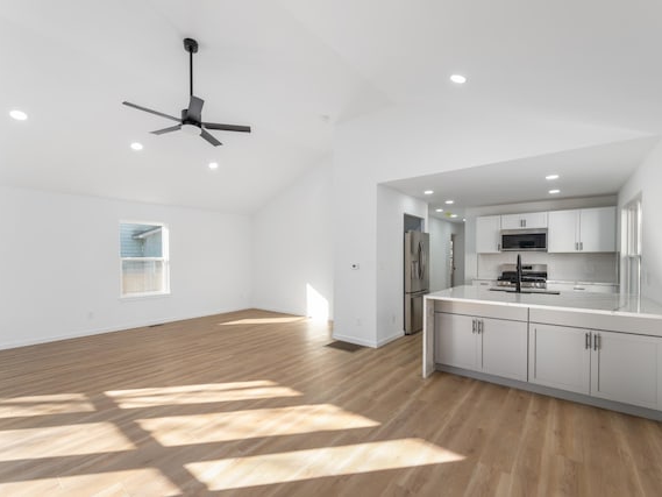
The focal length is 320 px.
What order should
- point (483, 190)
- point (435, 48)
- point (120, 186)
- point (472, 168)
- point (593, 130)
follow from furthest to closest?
point (120, 186) > point (483, 190) > point (472, 168) > point (593, 130) > point (435, 48)

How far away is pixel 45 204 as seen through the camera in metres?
5.33

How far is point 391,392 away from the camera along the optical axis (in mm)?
3291

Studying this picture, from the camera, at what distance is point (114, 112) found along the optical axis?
4284mm

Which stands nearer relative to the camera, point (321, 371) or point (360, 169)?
point (321, 371)

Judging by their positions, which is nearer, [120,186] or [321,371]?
[321,371]

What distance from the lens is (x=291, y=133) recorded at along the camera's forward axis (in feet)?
18.0

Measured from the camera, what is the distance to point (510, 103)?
8.77 ft

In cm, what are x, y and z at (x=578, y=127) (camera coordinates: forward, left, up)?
(293, -228, 111)

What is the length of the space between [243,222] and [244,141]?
3.15 metres

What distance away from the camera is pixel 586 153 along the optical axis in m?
3.07

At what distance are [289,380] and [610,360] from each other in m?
3.15

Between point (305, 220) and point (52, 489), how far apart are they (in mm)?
5938

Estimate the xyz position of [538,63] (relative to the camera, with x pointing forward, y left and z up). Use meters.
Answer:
(1.92, -1.25, 1.11)

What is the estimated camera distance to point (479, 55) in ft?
6.49

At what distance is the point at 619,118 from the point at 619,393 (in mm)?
2354

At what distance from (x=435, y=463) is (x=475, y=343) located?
1.72m

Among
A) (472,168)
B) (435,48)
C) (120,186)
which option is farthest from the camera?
(120,186)

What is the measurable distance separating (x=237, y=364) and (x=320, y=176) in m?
4.41

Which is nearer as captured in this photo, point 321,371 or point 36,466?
point 36,466

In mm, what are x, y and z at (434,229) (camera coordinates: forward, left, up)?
(8995, -2919, 518)

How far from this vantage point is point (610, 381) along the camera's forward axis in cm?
287

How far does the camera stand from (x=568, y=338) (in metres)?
3.07
